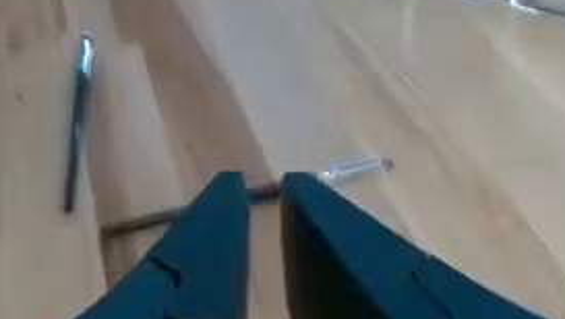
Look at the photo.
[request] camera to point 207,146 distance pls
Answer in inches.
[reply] 13.6 inches.
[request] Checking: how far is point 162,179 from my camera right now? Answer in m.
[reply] 0.335 metres.
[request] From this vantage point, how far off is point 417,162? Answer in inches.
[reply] 12.5 inches.
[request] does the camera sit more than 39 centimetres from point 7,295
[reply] No.
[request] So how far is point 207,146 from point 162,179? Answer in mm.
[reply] 29 millimetres.
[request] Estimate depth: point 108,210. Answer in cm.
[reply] 32.7 centimetres.
